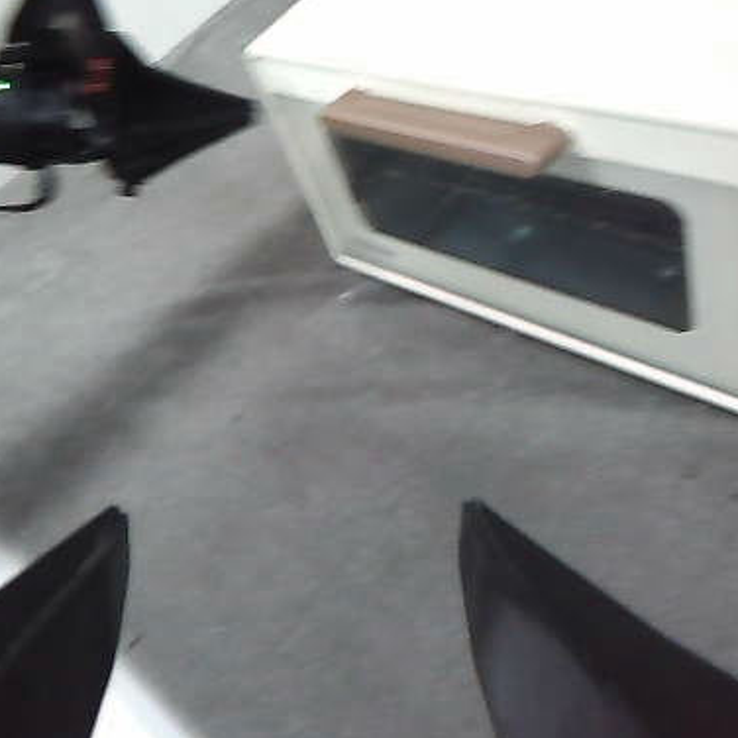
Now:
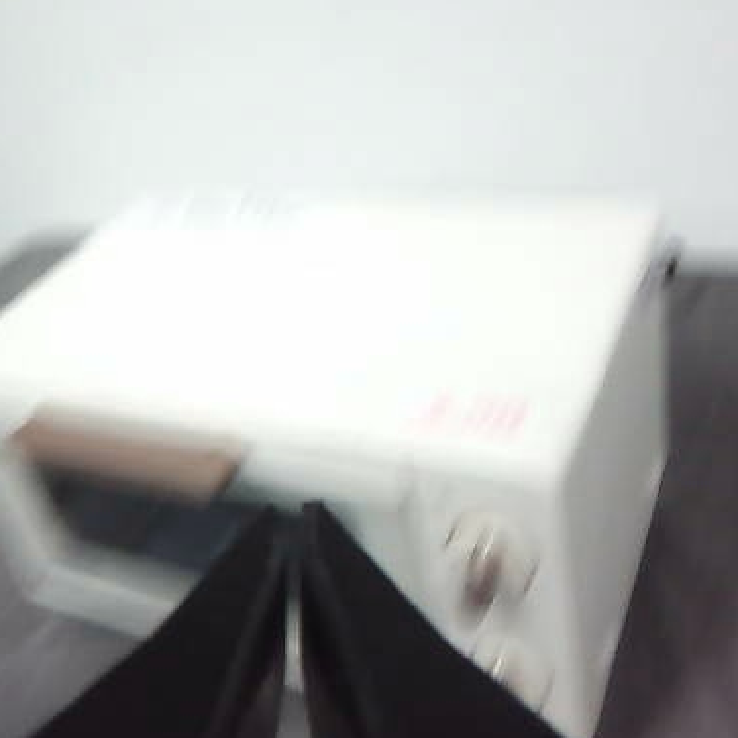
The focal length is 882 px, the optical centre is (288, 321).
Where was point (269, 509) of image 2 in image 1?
[597, 185]
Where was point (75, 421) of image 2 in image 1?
[394, 90]
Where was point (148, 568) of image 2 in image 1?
[449, 244]
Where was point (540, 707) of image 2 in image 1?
out of view
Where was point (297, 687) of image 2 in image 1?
[589, 369]
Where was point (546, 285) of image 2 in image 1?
out of view
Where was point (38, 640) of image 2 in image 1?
[340, 301]
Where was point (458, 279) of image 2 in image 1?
out of view
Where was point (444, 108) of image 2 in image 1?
out of view
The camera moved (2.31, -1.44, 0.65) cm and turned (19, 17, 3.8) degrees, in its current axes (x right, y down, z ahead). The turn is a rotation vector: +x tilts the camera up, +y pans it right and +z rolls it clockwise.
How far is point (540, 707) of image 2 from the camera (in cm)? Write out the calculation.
In image 1: out of view, so can't triangulate
Depth by eye ≈ 40.2 cm
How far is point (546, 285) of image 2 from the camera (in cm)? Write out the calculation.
In image 1: out of view, so can't triangulate
Depth by eye ≈ 43.8 cm
